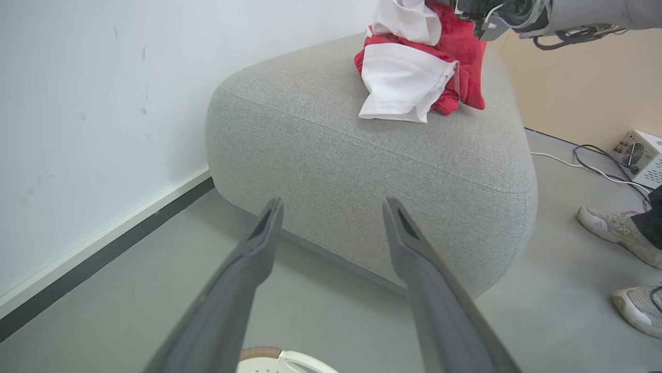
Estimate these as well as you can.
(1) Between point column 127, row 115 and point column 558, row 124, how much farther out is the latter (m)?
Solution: around 0.745 m
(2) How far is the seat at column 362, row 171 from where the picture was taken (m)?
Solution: around 0.343 m
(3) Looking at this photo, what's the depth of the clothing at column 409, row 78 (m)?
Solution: around 0.313 m
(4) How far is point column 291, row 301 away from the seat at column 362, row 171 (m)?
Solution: around 0.295 m
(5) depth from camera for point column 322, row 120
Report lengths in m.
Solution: around 0.354 m
